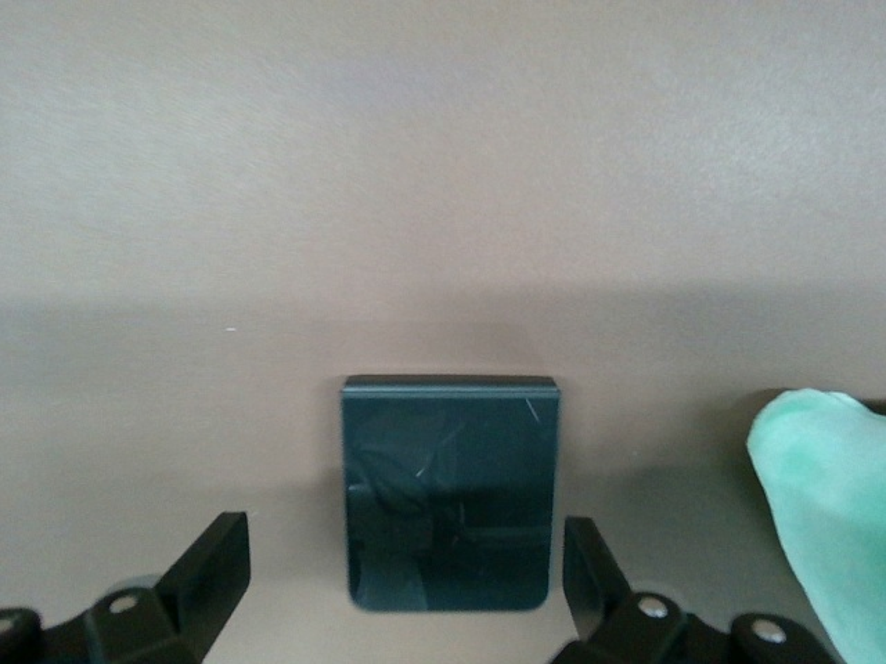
Query: How far away from the viewer does the phone sit?
Result: The camera is 17.7 cm from the phone.
Query: Measure the width of the phone from the image.
Result: 7.0 cm, roughly.
